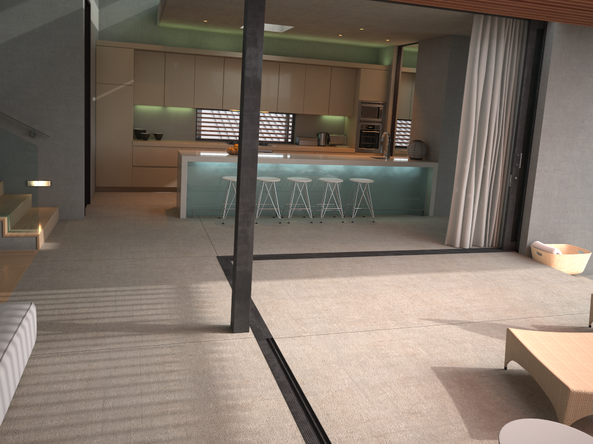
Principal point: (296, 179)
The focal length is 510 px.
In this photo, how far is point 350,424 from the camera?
9.27 ft

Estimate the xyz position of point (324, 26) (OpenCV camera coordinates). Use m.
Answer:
(0.44, -2.41, 8.05)

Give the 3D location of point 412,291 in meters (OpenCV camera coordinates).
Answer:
(1.13, 1.09, 4.98)

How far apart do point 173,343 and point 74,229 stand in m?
3.41

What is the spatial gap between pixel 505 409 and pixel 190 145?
7.16 m

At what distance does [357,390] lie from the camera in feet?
10.4

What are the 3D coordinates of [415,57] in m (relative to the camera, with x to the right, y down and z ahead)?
(2.53, -2.59, 10.89)

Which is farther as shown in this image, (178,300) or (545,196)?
(545,196)

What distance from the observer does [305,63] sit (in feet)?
31.6

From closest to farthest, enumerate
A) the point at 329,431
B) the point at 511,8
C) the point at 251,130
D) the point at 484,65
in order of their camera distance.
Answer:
the point at 329,431
the point at 251,130
the point at 511,8
the point at 484,65

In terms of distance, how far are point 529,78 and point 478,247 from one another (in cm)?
223

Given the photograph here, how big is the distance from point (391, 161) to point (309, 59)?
2.75 metres

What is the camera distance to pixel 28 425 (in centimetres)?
263

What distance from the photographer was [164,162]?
359 inches

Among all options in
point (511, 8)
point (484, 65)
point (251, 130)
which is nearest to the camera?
point (251, 130)

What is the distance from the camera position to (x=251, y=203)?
3680 mm

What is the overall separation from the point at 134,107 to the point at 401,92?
5.28 metres

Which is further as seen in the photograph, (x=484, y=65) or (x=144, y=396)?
(x=484, y=65)

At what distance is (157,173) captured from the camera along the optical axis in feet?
29.9

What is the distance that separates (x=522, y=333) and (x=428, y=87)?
592 cm

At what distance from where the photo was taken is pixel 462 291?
5.05 metres

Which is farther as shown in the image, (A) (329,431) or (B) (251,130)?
(B) (251,130)

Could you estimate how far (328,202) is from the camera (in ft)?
24.9
